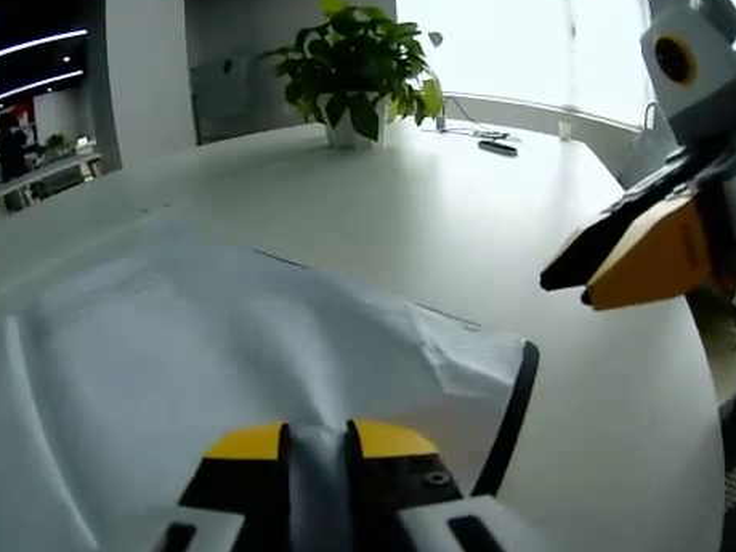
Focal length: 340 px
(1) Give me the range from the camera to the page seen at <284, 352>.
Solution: I'd estimate 15.5 cm.
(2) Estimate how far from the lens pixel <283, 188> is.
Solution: Pixel <283, 188> sits about 43.2 cm away.
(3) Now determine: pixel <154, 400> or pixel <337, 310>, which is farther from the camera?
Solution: Pixel <337, 310>, by depth.
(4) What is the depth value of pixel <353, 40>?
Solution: It's 58.0 cm away.
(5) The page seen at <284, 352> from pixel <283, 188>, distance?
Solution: About 32.6 cm.
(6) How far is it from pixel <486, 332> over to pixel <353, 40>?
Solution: Around 66.1 cm.
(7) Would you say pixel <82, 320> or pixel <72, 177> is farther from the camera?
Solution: Pixel <72, 177> sits farther back.
